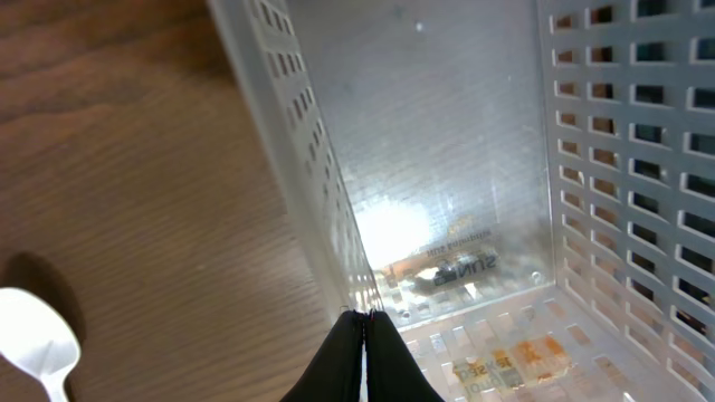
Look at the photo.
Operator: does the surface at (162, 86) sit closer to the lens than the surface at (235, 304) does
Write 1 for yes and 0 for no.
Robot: 1
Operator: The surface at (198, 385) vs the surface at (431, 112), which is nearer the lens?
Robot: surface at (431, 112)
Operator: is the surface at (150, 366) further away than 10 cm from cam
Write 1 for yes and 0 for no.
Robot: 1
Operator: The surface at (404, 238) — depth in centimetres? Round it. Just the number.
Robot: 19
